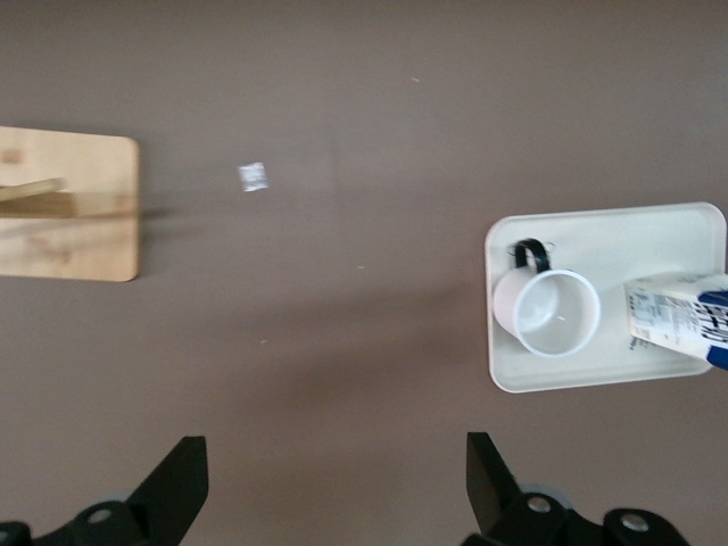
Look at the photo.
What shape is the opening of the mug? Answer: The mug's opening is round.
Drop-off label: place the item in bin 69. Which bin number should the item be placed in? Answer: The item should go in bin 69.
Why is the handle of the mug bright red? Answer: The mug's handle is not red; it is black.
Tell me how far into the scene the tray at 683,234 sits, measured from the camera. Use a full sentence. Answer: Measured from the camera, the tray at 683,234 is 55.3 centimeters away.
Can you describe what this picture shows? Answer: A brownish-grey surface holds a white tray with a mug and a printed carton on it, a wooden board-like object at the left edge, a small shiny scrap, and two black gripper fingers at the bottom.
